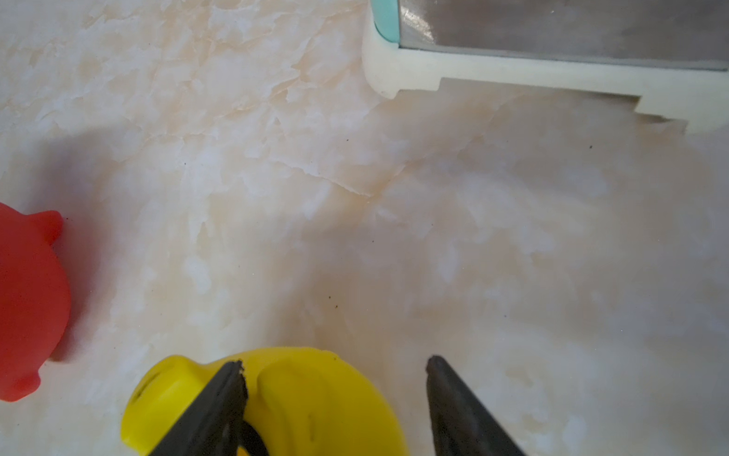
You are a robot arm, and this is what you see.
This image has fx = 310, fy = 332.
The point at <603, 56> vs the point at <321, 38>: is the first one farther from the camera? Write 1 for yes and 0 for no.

0

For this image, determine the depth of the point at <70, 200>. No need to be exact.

Roughly 22 cm.

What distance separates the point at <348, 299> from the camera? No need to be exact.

It's roughly 18 cm from the lens.

